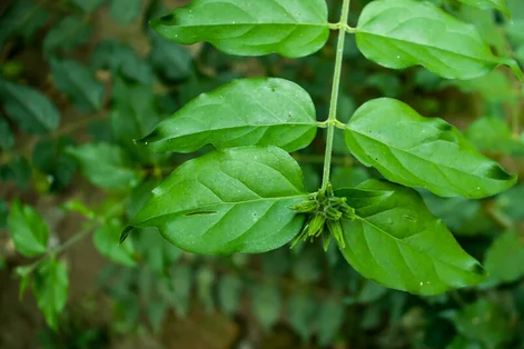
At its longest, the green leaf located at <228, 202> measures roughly 6.9cm.
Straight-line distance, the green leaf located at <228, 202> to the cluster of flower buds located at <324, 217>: 3.8cm.
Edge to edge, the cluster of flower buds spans 2.5cm.
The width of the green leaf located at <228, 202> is 3.9cm.
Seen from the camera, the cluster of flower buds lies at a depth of 28.4cm.
